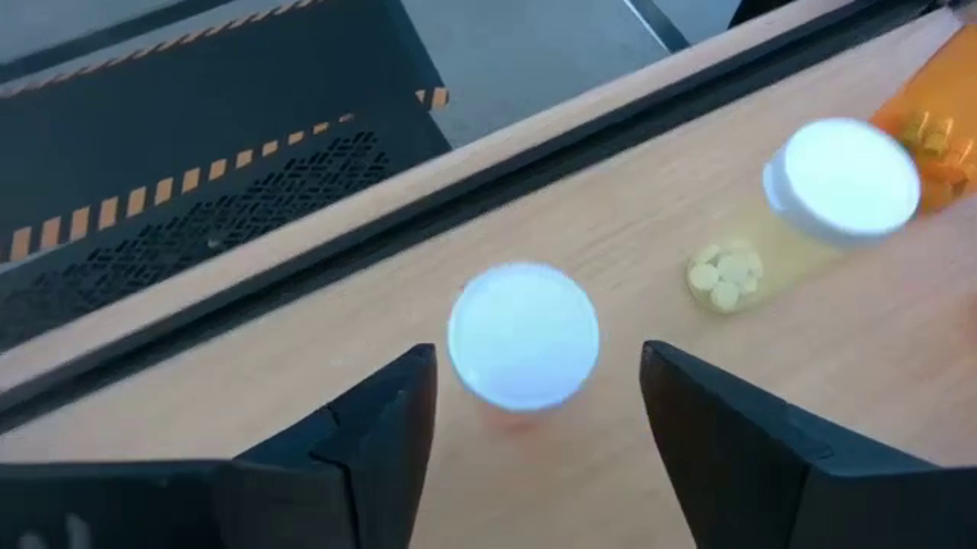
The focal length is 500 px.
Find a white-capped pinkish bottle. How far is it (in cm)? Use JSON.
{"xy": [524, 339], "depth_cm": 8.3}
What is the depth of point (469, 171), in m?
0.201
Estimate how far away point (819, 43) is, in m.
0.219
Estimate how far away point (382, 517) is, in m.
0.071
